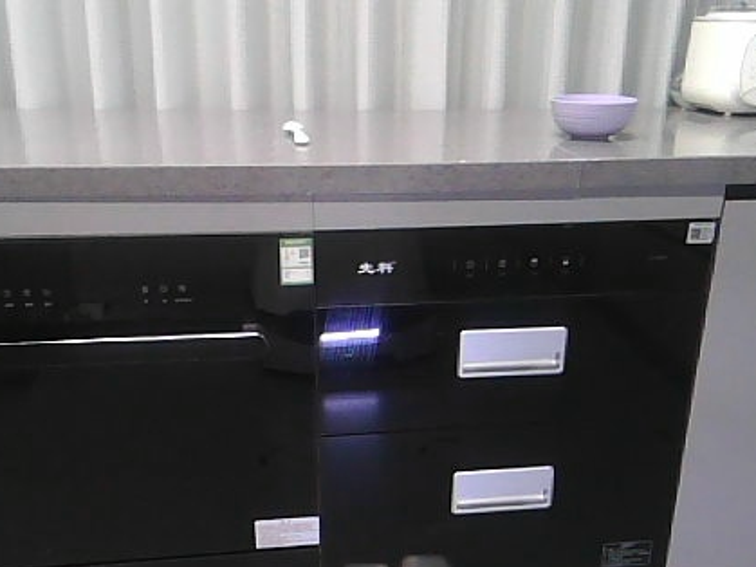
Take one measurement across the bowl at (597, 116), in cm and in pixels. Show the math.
Actual size ≈ 11.5 cm
Edge pixels: (553, 116), (630, 116)
Apparent size = 630 − 553 = 77 px
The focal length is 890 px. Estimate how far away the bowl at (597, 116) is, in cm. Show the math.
Depth = focal length × actual size / apparent size = 890 × 11.5 / 77 = 132.9 cm
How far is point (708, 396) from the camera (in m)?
1.419
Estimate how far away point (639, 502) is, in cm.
149.0
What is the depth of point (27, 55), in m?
1.674
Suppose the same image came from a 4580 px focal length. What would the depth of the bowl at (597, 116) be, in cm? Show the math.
Depth = focal length × actual size / apparent size = 4580 × 11.5 / 77 = 684.0 cm
